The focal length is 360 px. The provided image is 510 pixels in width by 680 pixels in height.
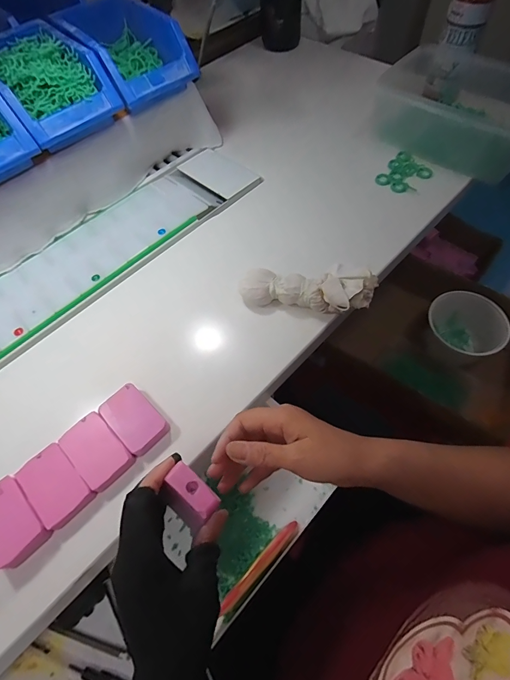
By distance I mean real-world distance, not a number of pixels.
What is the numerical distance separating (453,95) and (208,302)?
0.65m

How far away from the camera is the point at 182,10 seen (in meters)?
0.86

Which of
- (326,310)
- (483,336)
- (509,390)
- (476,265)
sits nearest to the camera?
(326,310)

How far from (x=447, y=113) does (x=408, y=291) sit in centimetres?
34.1

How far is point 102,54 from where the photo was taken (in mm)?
453

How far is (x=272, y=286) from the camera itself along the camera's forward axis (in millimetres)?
445

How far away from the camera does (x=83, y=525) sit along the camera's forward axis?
0.35m

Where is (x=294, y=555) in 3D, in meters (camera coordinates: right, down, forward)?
(0.061, 0.330, 0.552)

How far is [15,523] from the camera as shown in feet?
1.08

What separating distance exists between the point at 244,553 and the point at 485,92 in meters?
0.89

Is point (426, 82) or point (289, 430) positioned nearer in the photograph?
point (289, 430)

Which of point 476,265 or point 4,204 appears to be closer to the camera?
point 4,204

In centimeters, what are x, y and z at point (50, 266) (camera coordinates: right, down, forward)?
(-28.7, -10.3, 50.6)

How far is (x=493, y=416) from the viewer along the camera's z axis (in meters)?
0.60

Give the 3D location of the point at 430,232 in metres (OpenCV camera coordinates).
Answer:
(0.659, -0.401, 1.331)

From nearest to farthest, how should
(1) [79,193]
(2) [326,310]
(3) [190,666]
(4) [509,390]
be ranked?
(3) [190,666], (2) [326,310], (1) [79,193], (4) [509,390]

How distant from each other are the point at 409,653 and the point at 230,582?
24.8cm

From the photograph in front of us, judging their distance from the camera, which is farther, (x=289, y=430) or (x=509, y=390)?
(x=509, y=390)

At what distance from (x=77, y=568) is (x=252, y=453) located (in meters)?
0.20

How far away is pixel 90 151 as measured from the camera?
19.95 inches

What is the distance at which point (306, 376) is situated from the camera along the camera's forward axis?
0.86 meters

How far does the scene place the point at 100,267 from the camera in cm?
49.9

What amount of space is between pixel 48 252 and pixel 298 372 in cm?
57.5
